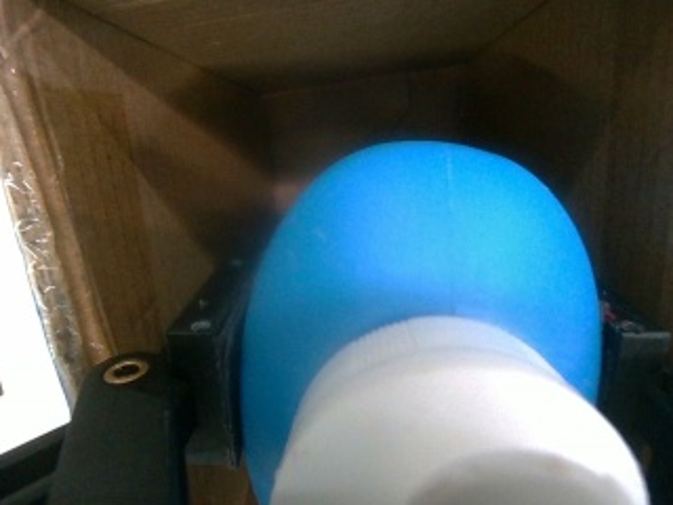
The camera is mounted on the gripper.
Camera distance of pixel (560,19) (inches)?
The distance between the lens and pixel (560,19) is 4.3 in.
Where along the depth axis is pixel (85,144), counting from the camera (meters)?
The estimated depth of pixel (85,144) from the camera is 0.074 m.
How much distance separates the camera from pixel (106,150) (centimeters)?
In this image, the depth of pixel (106,150) is roughly 8.0 cm.
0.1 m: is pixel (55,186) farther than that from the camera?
no
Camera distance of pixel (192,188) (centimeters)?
The estimated depth of pixel (192,188) from the camera is 11.8 cm.
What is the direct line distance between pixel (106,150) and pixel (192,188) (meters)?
The estimated distance from pixel (192,188) to pixel (106,150) is 0.039 m.
